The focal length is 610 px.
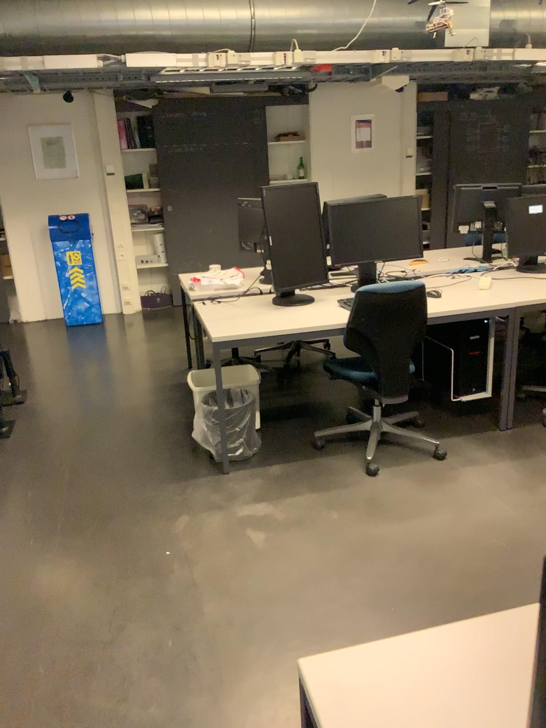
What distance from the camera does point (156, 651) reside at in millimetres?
1967

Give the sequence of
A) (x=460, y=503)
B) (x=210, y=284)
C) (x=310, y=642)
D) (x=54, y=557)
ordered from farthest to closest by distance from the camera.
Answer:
1. (x=210, y=284)
2. (x=460, y=503)
3. (x=54, y=557)
4. (x=310, y=642)

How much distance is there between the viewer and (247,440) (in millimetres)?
3211

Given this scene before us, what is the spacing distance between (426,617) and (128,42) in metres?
4.26

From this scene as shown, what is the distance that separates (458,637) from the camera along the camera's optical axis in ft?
3.31

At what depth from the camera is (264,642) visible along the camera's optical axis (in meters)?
1.97

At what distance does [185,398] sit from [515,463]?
2102 millimetres

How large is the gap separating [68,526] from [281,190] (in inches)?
78.1

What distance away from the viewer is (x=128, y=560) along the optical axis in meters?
2.43

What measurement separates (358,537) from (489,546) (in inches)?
20.2

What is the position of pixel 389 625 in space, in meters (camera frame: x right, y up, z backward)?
(0.39, -0.89, -2.00)

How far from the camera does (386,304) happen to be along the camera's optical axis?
9.36 feet

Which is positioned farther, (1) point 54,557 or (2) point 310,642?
(1) point 54,557

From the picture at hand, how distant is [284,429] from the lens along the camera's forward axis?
3.54m

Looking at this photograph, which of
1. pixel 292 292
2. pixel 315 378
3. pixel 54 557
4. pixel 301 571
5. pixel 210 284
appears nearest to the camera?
pixel 301 571

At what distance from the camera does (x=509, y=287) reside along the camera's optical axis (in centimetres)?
351

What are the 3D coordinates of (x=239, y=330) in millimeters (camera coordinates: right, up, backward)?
(-161, 128, -2971)

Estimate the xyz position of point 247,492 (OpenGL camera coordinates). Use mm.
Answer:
(-117, -650, -2900)

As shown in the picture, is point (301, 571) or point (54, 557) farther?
point (54, 557)

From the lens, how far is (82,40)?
4.28 metres

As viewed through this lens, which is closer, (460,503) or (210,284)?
(460,503)

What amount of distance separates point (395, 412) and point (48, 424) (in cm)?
214

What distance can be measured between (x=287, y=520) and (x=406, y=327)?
107cm
